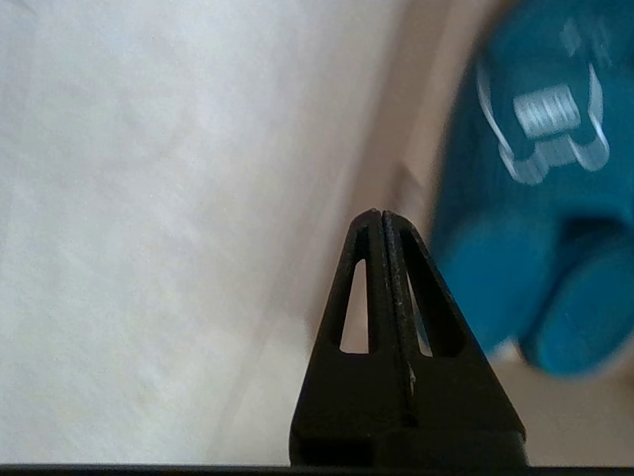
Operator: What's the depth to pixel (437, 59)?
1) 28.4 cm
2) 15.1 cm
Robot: 1
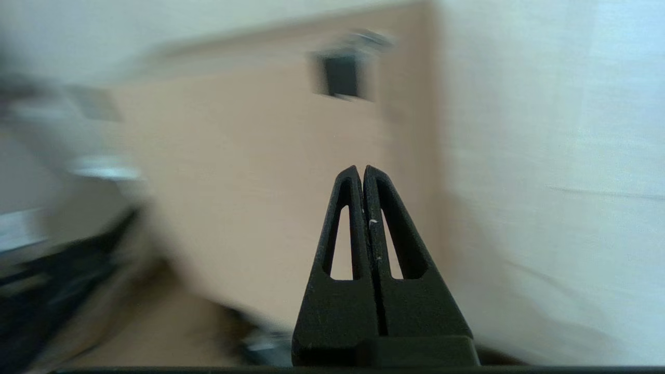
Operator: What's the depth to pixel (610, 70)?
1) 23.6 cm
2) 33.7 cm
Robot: 1
